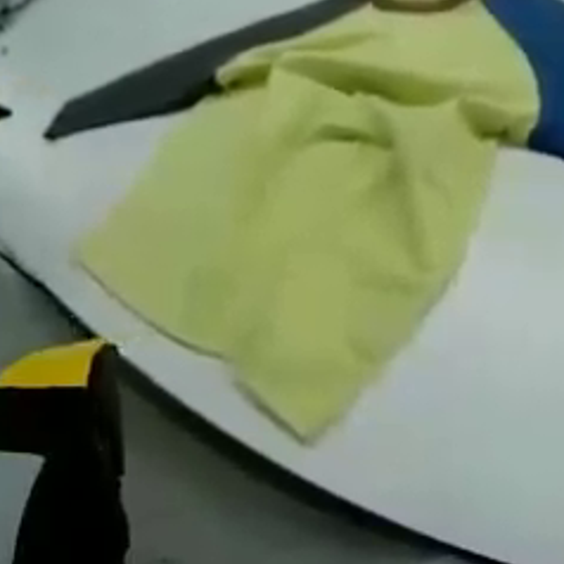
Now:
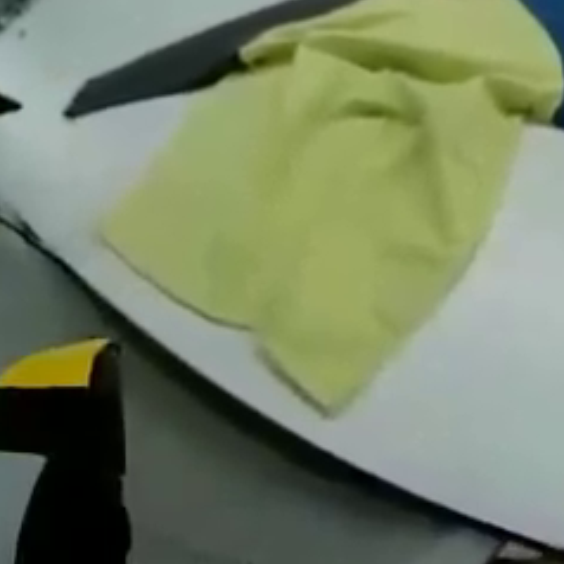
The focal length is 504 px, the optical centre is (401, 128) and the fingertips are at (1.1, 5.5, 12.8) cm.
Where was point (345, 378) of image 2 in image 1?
[321, 408]
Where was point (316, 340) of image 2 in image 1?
[292, 369]
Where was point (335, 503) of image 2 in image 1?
[317, 531]
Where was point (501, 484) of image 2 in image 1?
[481, 509]
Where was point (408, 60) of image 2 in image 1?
[381, 82]
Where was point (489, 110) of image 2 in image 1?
[463, 133]
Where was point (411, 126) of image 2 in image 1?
[384, 150]
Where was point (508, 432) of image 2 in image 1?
[486, 460]
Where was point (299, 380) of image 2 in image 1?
[276, 409]
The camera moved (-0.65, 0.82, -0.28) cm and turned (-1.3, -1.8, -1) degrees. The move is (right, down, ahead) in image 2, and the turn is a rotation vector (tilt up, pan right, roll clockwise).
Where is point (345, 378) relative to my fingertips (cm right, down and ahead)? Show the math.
Match in image 1: (321, 408)
Lens distortion: too large to triangulate
Depth by eye: about 22.0 cm
Right of the camera: about -2.7 cm
Down from the camera: about 12.1 cm
Offset = (right, down, depth) - fingertips = (-2.7, 12.1, 22.0) - (1.1, 5.5, 12.8) = (-3.8, 6.6, 9.2) cm
Between the fingers? no
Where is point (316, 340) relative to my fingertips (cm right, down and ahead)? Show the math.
Match in image 1: (292, 369)
Lens distortion: too large to triangulate
Depth by eye: about 23.4 cm
Right of the camera: about -4.3 cm
Down from the camera: about 10.6 cm
Offset = (right, down, depth) - fingertips = (-4.3, 10.6, 23.4) - (1.1, 5.5, 12.8) = (-5.4, 5.1, 10.6) cm
Between the fingers? no
